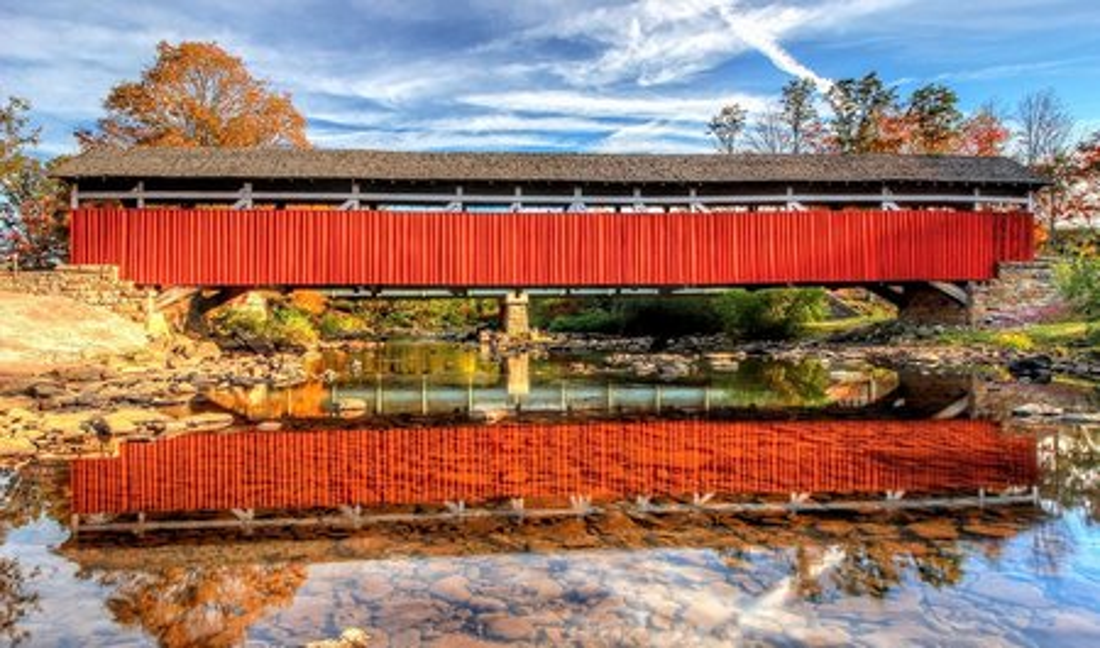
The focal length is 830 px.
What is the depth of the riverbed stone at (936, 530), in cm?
604.3
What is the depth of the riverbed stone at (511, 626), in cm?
436.3
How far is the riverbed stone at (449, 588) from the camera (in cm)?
492.2
